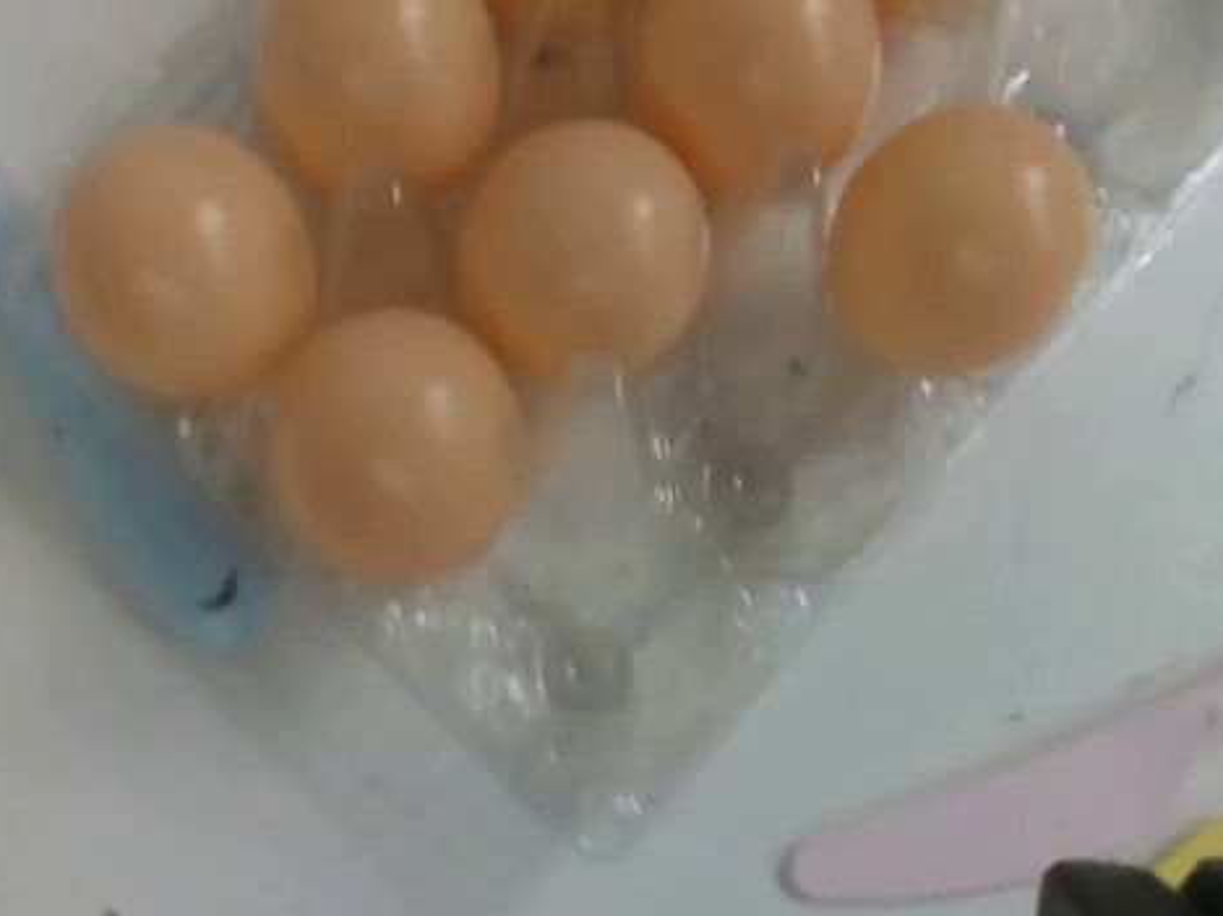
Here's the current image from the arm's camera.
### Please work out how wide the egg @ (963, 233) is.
4.6 cm

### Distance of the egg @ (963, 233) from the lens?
27.2 cm

